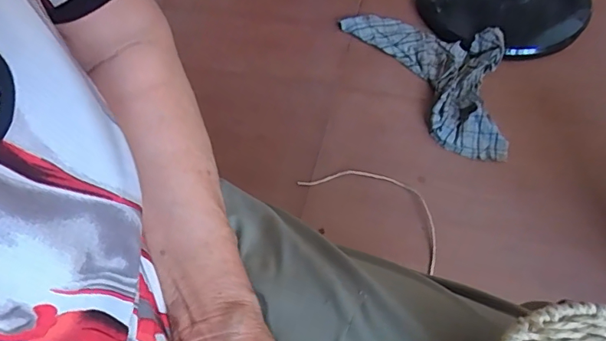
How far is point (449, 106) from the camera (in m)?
0.923
